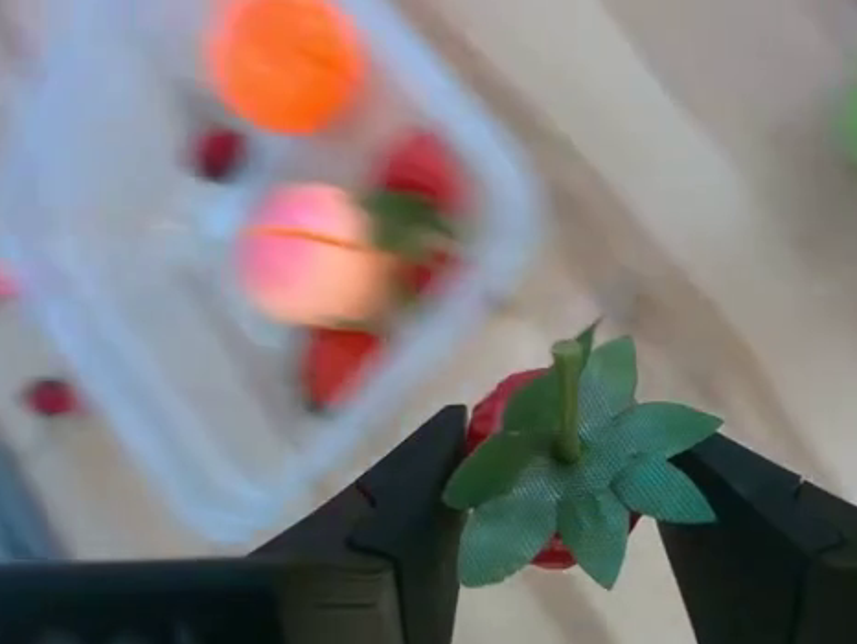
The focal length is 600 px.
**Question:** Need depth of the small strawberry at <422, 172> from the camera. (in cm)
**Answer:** 21.3 centimeters

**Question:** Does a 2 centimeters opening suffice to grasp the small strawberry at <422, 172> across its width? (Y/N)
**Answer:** N

